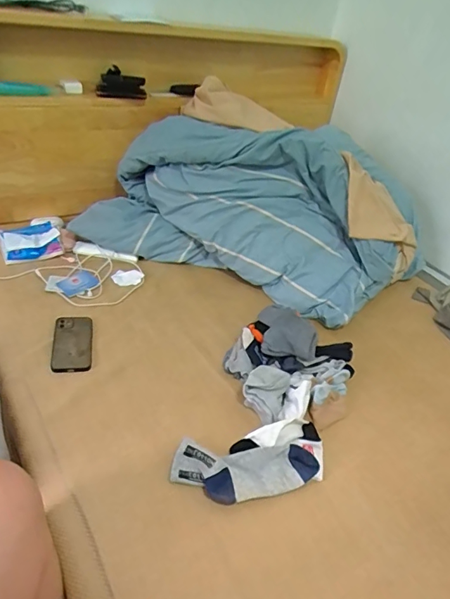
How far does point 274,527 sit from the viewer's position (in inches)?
25.29

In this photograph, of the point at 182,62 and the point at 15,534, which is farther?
the point at 182,62

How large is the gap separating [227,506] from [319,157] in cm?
75.8

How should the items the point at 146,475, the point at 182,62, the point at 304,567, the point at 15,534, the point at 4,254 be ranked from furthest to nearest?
the point at 182,62 > the point at 4,254 > the point at 146,475 > the point at 304,567 > the point at 15,534

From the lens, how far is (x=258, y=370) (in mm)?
839

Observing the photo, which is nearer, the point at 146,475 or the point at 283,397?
the point at 146,475

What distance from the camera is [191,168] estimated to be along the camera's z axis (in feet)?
3.546

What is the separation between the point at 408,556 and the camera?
0.645 meters

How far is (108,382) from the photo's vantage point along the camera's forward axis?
807 mm

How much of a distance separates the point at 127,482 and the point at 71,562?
0.123 m

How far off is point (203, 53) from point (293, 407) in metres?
0.930

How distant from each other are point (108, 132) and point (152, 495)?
35.51 inches

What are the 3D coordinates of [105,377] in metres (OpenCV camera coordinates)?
(-0.221, 0.145, 0.814)

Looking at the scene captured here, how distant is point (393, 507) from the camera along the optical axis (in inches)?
27.78

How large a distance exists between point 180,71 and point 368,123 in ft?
2.046

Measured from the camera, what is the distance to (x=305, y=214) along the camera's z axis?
42.23 inches

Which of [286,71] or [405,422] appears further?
[286,71]

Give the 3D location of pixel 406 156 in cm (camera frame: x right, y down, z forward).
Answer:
(54.4, -43.0, 131.8)

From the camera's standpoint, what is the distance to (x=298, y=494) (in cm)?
69.4

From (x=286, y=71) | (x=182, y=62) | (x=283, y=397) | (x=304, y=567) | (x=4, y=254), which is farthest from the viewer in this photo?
(x=286, y=71)

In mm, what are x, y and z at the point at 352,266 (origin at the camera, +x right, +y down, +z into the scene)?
(304, -80, 1053)

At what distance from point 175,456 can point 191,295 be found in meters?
0.447

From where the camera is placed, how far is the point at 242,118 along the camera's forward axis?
3.507 feet
